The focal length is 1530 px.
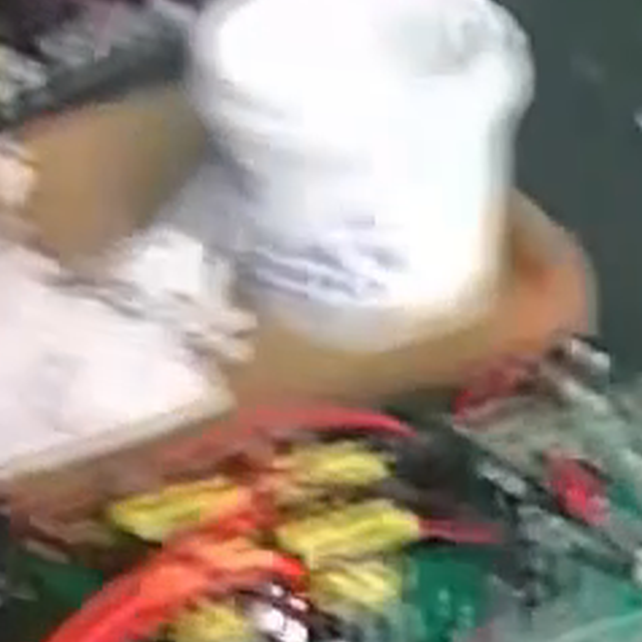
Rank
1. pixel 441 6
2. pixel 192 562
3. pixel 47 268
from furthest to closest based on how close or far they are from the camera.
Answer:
pixel 47 268
pixel 441 6
pixel 192 562

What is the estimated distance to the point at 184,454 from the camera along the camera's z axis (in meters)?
0.55

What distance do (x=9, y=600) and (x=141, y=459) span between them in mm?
81

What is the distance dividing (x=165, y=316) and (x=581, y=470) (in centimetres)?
20.6

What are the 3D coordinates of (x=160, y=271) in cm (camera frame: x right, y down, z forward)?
(-7.1, -2.2, 68.5)

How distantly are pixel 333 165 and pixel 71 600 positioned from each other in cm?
19.2

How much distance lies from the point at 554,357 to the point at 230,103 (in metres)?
0.17

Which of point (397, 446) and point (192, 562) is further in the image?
point (397, 446)

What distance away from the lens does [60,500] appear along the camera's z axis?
1.768 feet

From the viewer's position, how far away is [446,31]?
615 mm

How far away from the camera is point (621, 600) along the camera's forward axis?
522 mm

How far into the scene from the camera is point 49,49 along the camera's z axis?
74.6 centimetres

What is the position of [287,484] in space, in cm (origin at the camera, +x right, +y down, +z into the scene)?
(-1.2, 5.6, 52.7)

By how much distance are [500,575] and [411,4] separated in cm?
24.6

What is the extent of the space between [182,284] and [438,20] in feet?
0.54

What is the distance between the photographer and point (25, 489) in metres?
0.55

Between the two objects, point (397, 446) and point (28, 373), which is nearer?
point (397, 446)

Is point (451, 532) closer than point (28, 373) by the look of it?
Yes

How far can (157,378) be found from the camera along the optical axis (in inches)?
24.69

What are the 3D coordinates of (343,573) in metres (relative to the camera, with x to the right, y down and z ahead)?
(0.008, 0.083, 0.498)

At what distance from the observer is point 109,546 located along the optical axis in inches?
20.27

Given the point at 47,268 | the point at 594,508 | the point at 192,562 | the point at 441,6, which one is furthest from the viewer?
the point at 47,268

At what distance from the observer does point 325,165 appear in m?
0.58
